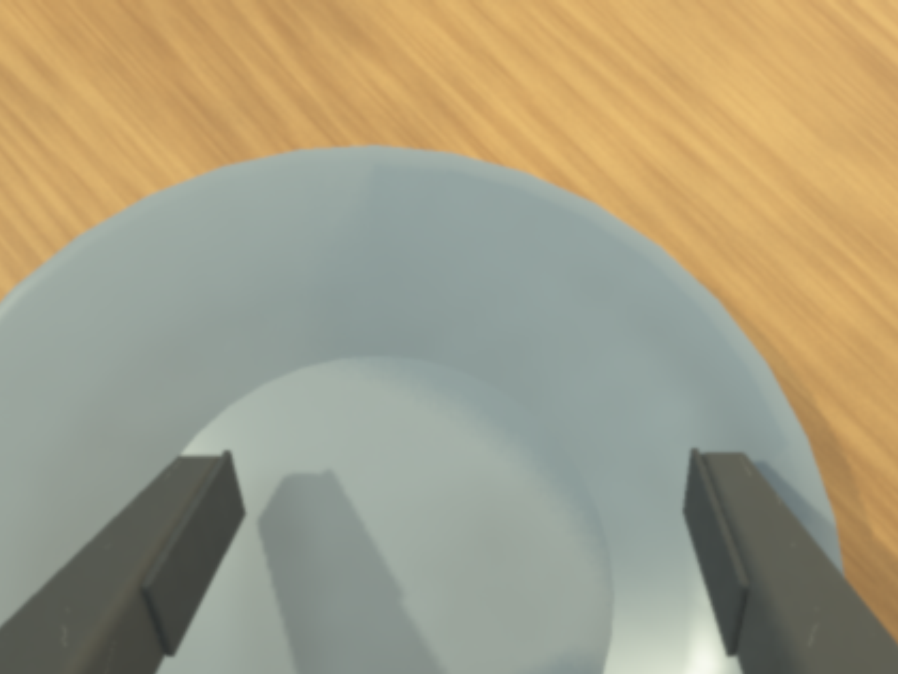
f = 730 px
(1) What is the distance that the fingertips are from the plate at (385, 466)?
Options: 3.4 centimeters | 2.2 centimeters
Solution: 2.2 centimeters
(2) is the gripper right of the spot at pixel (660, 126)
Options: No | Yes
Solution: No
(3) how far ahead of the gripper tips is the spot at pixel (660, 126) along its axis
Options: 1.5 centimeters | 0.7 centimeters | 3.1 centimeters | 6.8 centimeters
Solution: 6.8 centimeters
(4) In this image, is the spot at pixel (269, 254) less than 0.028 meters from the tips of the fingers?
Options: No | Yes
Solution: No
